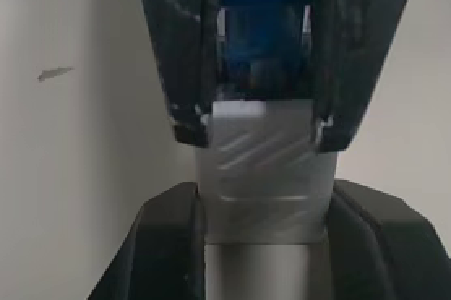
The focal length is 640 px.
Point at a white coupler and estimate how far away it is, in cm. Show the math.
Pixel: (262, 177)
Endpoints: (198, 171), (335, 171)
Size in pixels = 335 − 198 = 137 px
True size ≈ 1.8 cm
Depth = focal length × true size ÷ size in pixels = 640 × 1.8 ÷ 137 = 8.4 cm
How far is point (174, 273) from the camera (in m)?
0.07
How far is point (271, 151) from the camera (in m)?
0.08
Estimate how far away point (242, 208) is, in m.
0.09
